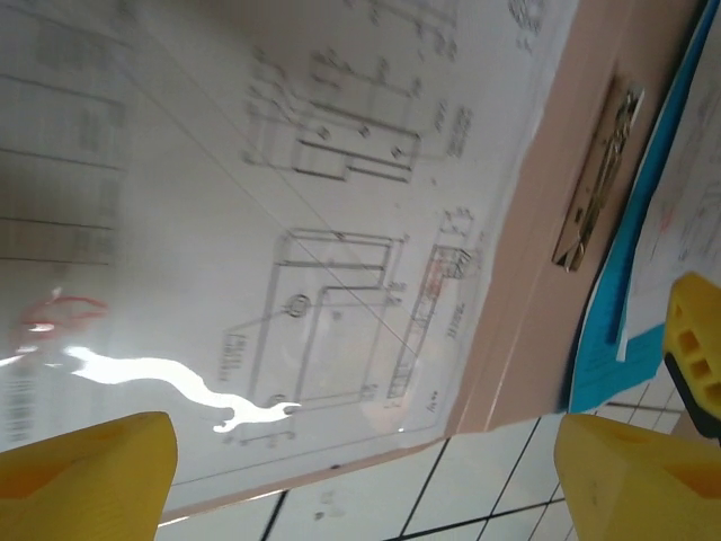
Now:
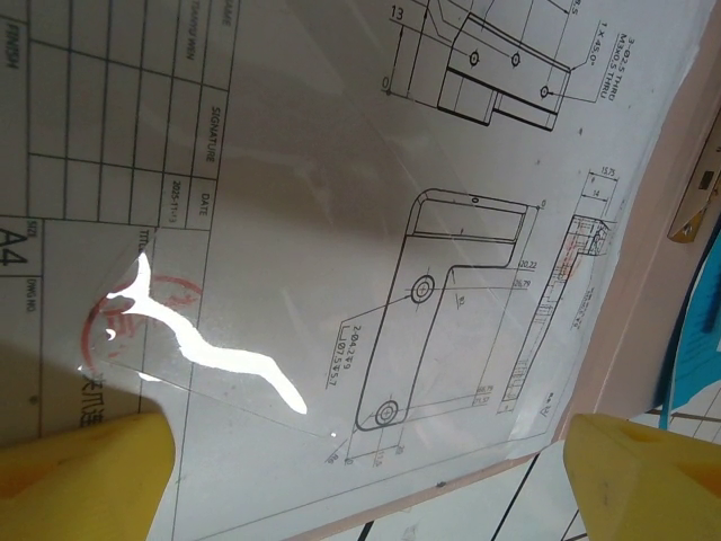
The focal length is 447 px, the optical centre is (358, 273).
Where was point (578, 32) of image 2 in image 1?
[421, 108]
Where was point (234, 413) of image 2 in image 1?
[138, 399]
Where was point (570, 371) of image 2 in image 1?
[457, 374]
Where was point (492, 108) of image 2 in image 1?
[348, 167]
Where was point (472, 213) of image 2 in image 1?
[339, 246]
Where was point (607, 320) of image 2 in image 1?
[490, 331]
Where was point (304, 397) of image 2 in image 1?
[200, 389]
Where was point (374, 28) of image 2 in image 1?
[236, 120]
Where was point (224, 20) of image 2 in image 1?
[116, 123]
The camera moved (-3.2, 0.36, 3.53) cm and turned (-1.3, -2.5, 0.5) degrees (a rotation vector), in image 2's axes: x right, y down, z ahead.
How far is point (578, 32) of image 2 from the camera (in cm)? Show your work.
Match in image 1: (421, 108)
Lens distortion: small
Corrected for the turn = (421, 108) rotated by (1.3, 2.5, -0.5) degrees = (440, 95)
Shift in x = 440 − 578 = -138 px
Pixels from centre = 440 − 358 = 82 px
Depth = (focal length × move right − pixels from centre × move ahead) / shift = (447 × (-3.2) − 82 × 3.53) / (-138) = (-1430.4 − 289.46) / (-138) = -1719.86 / (-138) = 12.5 cm
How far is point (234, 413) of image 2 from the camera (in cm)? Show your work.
Match in image 1: (138, 399)
Lens distortion: small
Corrected for the turn = (138, 399) rotated by (1.3, 2.5, -0.5) degrees = (164, 387)
Shift in x = 164 − 234 = -70 px
Pixels from centre = 164 − 358 = -194 px
Depth = (focal length × move right − pixels from centre × move ahead) / shift = (447 × (-3.2) − (-194) × 3.53) / (-70) = (-1430.4 − (-684.82)) / (-70) = -745.58 / (-70) = 10.7 cm
